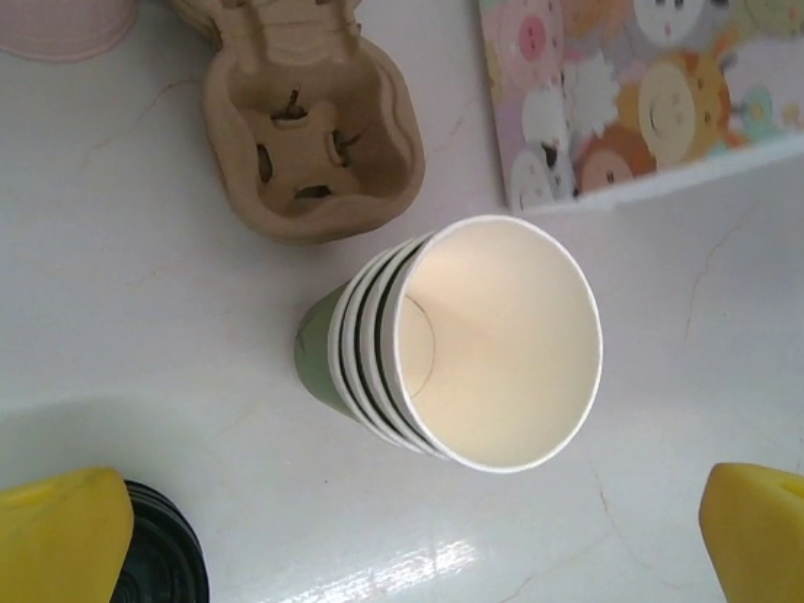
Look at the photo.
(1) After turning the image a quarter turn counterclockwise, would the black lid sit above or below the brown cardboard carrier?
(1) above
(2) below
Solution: 2
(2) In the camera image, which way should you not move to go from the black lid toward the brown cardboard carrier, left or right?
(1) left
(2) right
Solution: 1
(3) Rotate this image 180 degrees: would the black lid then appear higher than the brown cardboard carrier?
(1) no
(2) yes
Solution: 2
